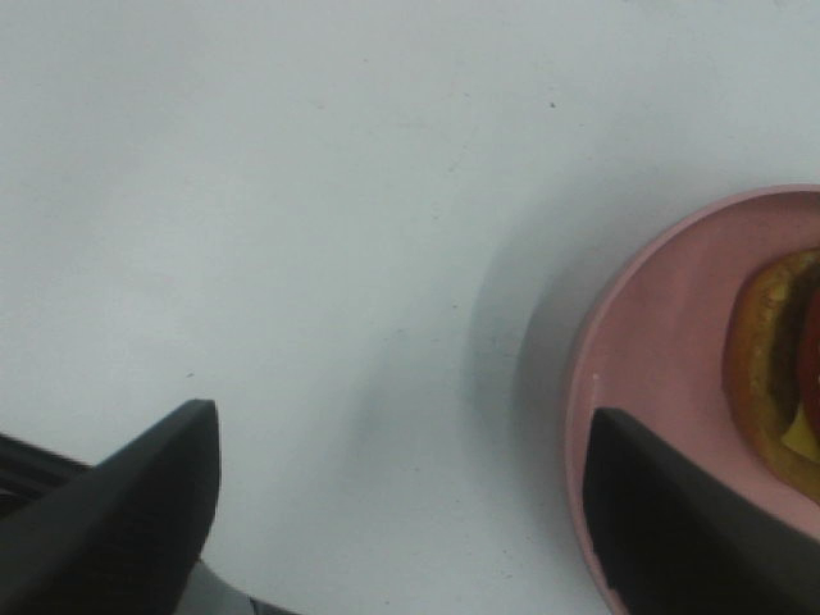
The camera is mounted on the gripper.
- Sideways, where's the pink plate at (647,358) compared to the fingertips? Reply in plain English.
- I'd say 0.095m to the right.
